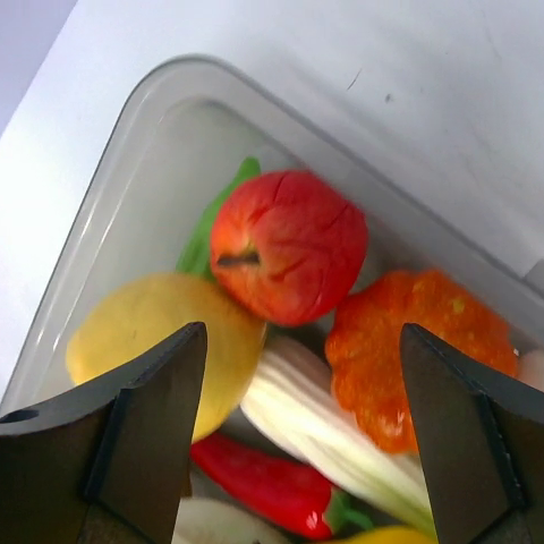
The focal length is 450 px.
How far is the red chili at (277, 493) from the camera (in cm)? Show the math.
Physical span ≈ 3.2 cm
Edges: (265, 517), (294, 463)
Span in pixels = √((294 − 265)² + (517 − 463)²) = 61 px
Distance from the camera = focal length × physical span ÷ span in pixels = 450 × 3.2 ÷ 61 = 23.6 cm
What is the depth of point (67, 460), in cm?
6.4
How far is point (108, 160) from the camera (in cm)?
19.6
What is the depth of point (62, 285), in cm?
22.1
